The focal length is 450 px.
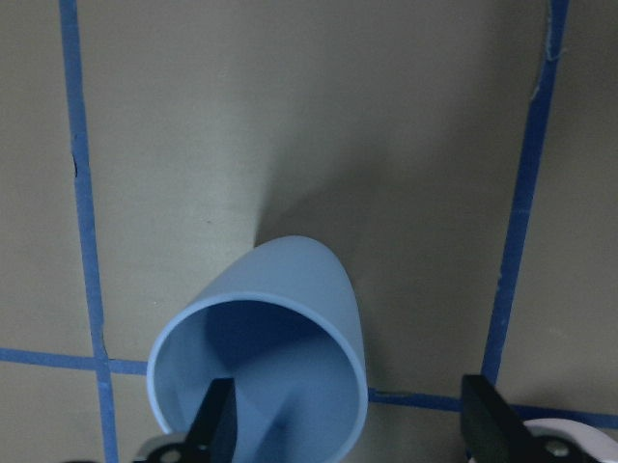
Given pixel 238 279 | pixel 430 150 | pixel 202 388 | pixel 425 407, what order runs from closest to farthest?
pixel 238 279 → pixel 202 388 → pixel 430 150 → pixel 425 407

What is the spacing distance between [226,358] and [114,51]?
0.17m

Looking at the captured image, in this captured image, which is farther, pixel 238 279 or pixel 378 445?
pixel 378 445

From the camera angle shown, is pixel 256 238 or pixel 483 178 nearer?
pixel 483 178

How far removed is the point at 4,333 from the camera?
0.31 metres

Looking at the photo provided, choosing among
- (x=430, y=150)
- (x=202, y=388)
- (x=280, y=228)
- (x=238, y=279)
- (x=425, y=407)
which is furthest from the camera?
(x=425, y=407)

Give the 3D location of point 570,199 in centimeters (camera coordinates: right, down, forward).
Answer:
(13.5, -1.7, 24.0)

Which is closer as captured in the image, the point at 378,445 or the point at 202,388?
the point at 202,388

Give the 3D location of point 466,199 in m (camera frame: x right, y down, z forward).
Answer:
(0.082, -0.017, 0.246)

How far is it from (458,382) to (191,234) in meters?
0.19

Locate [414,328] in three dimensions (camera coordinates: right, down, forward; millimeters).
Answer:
(59, 60, 275)

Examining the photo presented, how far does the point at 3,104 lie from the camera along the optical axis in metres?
0.26

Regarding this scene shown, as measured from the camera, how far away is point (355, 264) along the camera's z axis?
0.27 metres

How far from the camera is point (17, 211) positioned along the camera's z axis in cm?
27.9

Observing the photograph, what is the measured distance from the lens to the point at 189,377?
0.21 m

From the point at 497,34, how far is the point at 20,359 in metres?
0.36

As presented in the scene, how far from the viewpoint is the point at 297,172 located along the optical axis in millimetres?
251

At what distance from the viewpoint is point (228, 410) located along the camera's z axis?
131 millimetres

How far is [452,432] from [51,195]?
0.30 meters

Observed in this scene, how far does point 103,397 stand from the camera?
1.048ft

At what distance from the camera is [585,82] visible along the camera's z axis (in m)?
0.22

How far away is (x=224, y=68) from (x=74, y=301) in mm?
182

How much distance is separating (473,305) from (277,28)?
188 millimetres
